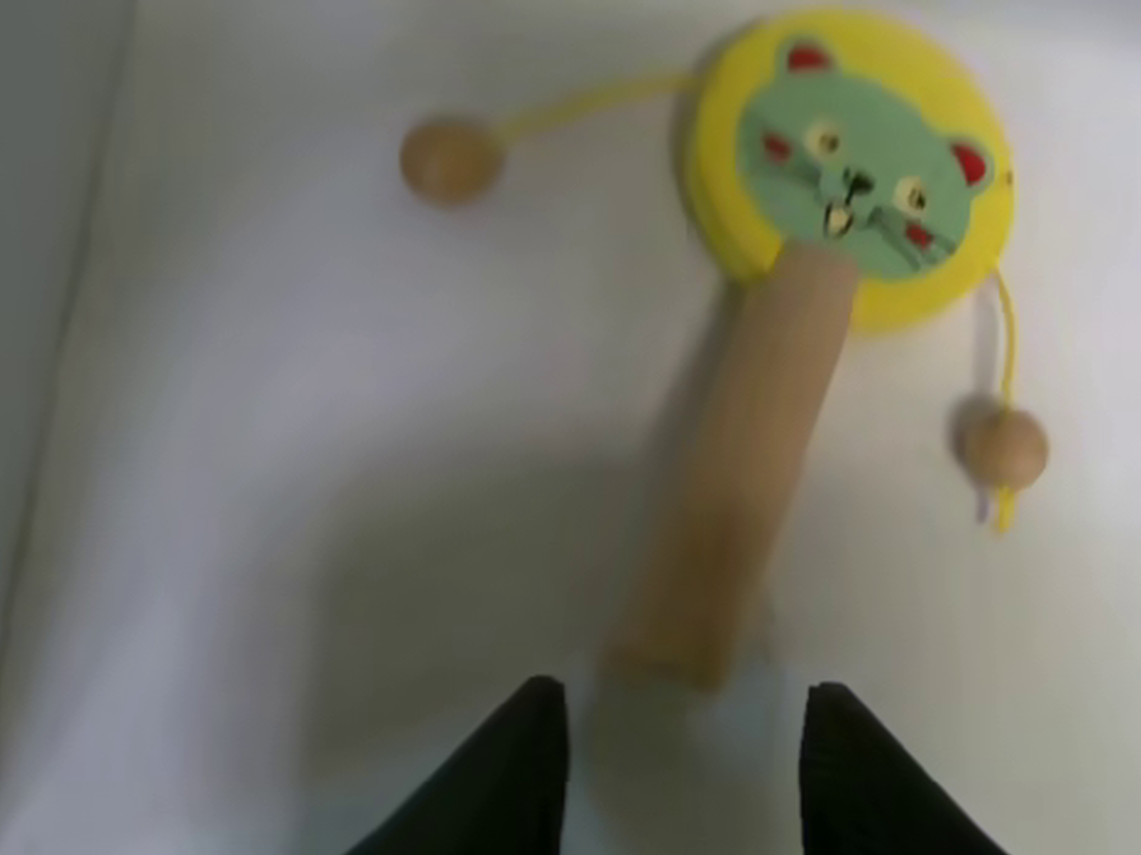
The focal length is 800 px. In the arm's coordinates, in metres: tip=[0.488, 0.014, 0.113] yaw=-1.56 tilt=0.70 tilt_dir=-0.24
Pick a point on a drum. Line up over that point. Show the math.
Drum: at (846, 160)
Spot straight below the gripper: (677, 688)
Error right in the image ≈ 0.028 m
Error up in the image ≈ 0.082 m
Image right, in the arm's axes = (cos(yaw), sin(yaw)) = (cos(-1.56), sin(-1.56)) = (0.011, -1.000)
Image up, in the arm's axes = (-sin(yaw), cos(yaw)) = (1.000, 0.011)
Move = error right · image right + error up · image up = 0.028 · (0.011, -1.000) + 0.082 · (1.000, 0.011) = (0.082, -0.027) m
Goal = tip + move = (0.488, 0.014) + (0.082, -0.027) = (0.570, -0.013) m
Length of the move = √(0.082² + (-0.027)²) = 0.086 m
Already lined up (within 0.02 m)? 0.086 ≥ 0.02, so no
